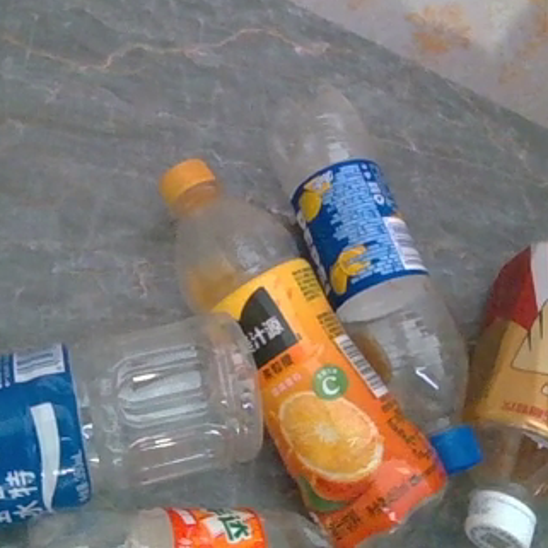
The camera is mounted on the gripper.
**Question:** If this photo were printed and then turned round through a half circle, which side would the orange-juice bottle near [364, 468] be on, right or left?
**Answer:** Left

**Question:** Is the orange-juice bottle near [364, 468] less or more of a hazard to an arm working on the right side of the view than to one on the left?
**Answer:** More

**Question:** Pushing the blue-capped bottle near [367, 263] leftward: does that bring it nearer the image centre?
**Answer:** Yes

